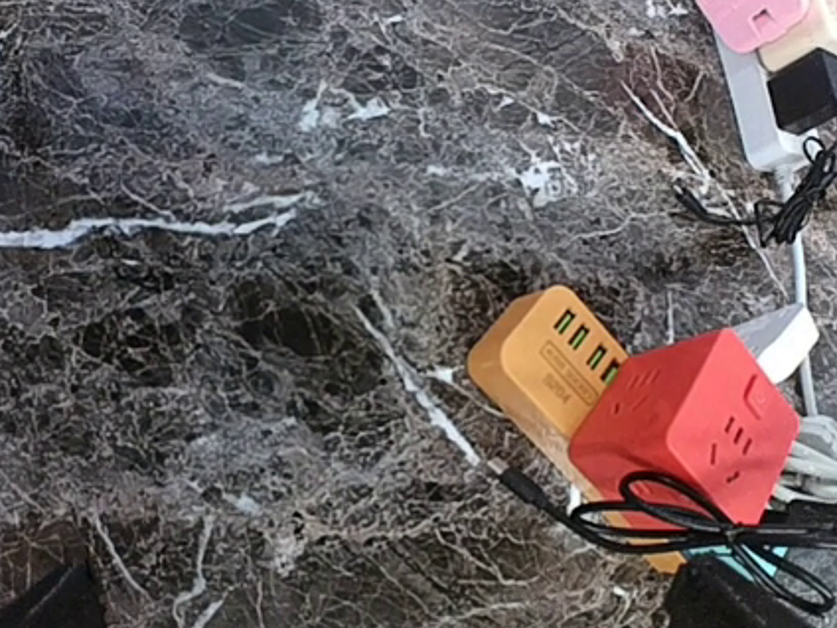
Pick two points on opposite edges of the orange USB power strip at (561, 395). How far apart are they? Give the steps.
True size: about 5.6 cm
Edge pixels: (523, 433), (617, 342)
Size in pixels = sqrt((617 - 523)^2 + (433 - 342)^2) = 131 px
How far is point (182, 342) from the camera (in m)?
0.256
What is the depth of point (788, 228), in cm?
35.4
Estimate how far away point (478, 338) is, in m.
0.296
